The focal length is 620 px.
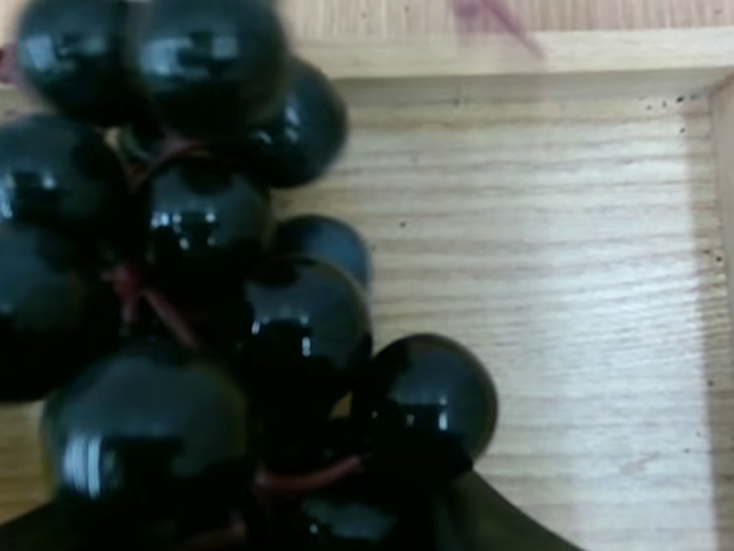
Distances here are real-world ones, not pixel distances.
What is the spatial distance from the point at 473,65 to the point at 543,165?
0.027 m

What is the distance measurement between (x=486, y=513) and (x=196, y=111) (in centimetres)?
6.6

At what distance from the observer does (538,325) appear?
0.413 ft

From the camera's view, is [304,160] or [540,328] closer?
[304,160]

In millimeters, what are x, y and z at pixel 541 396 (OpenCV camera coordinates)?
(36, 25, 125)

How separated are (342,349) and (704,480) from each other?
8.8 cm

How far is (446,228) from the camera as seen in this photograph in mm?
128

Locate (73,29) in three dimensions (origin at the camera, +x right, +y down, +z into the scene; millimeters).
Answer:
(-40, -33, 84)

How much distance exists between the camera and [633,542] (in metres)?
0.122

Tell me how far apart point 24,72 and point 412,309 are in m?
0.079

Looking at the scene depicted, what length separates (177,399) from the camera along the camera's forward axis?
7.2 cm

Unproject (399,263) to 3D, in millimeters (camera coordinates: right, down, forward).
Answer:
(7, -2, 127)

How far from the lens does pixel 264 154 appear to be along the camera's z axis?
9.2 centimetres

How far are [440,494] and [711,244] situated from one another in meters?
0.082

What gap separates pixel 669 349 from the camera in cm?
12.5

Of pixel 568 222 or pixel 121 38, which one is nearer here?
pixel 121 38

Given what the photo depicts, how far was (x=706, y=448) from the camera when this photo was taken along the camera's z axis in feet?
0.404

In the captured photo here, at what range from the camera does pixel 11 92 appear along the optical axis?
0.119 m

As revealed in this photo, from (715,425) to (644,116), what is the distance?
0.217ft

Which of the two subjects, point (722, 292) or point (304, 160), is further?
point (722, 292)

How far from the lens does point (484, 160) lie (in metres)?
0.129
